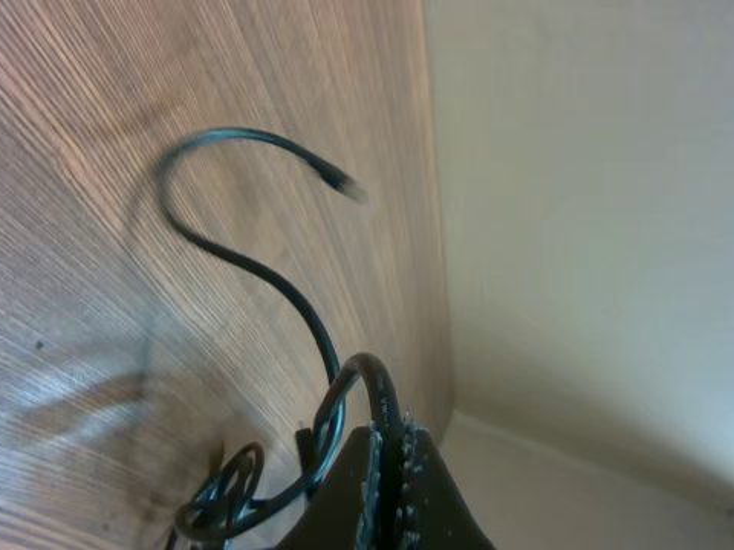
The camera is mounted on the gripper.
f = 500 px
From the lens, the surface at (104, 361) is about 27 centimetres away.
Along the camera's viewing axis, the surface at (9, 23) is 19 centimetres out.
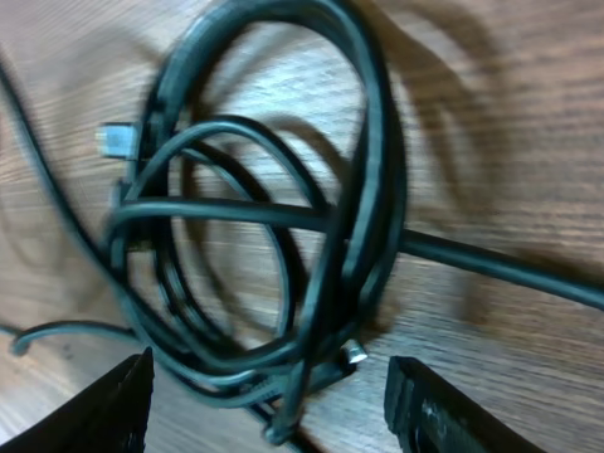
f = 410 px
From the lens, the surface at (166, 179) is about 15 centimetres away.
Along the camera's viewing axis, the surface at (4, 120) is 24 centimetres out.
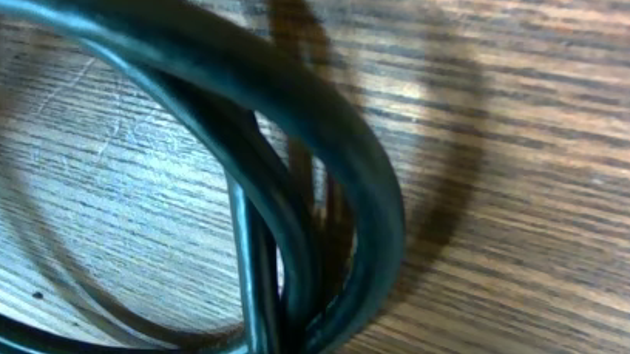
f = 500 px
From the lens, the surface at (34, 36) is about 8 centimetres away.
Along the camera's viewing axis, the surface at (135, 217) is 9 centimetres out.
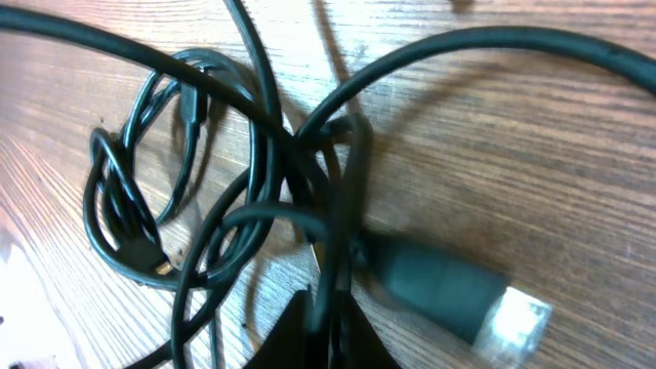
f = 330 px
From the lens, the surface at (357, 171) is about 12 centimetres away.
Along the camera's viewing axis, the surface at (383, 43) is 12 centimetres out.
